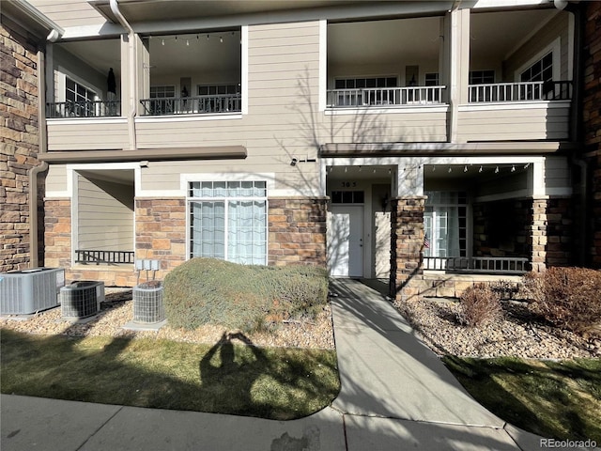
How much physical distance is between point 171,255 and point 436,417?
6103 millimetres

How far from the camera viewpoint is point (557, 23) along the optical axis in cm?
619

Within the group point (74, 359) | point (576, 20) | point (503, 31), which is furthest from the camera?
point (503, 31)

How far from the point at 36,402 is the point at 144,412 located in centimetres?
122

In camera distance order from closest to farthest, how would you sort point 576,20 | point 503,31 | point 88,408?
point 88,408, point 576,20, point 503,31

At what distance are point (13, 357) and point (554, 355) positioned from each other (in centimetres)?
738

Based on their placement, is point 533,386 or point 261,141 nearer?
point 533,386

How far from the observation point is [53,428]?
97.7 inches

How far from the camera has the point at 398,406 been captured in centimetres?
281

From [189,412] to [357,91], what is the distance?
6.77m

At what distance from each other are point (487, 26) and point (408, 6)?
2.29 m

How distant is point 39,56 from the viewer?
22.2 feet

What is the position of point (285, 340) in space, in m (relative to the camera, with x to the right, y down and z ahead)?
(-0.22, 1.75, 4.20)

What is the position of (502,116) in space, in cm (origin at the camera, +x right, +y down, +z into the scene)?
(441, -236, 603)

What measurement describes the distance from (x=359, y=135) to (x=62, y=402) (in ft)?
21.0

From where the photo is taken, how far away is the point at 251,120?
6.43m

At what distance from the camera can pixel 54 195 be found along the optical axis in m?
7.03

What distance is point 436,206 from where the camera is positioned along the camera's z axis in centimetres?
872

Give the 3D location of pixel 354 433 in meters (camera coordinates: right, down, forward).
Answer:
(0.48, 1.84, 2.45)

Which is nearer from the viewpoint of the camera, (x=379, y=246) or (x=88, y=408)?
(x=88, y=408)

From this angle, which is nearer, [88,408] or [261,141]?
[88,408]

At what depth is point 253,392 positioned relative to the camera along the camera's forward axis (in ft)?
9.75

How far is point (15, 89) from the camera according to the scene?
6348 millimetres
